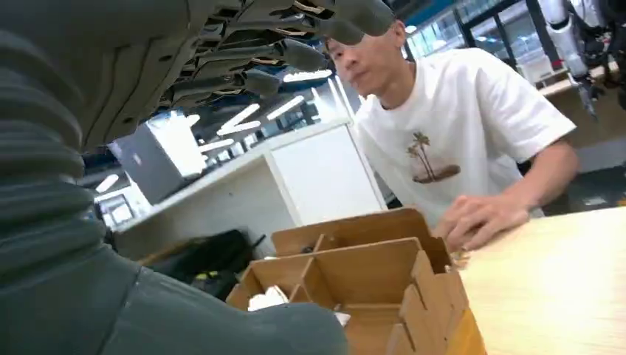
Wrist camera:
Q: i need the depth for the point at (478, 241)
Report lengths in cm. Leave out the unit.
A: 44.1
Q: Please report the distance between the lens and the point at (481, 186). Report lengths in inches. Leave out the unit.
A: 25.2
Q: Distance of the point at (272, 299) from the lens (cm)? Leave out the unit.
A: 29.2
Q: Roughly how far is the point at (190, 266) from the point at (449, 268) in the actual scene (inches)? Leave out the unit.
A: 24.7
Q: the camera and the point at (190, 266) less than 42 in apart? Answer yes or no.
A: Yes
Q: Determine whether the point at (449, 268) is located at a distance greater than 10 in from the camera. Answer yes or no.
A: No
